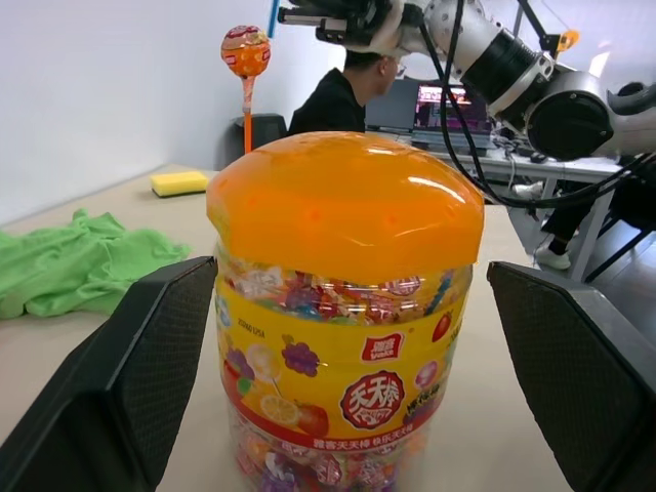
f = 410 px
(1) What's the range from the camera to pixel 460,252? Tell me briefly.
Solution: I'd estimate 16.8 cm.
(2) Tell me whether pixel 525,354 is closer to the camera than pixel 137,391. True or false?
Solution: False.
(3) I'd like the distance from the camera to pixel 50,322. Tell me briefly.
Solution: Estimated at 37.8 cm.
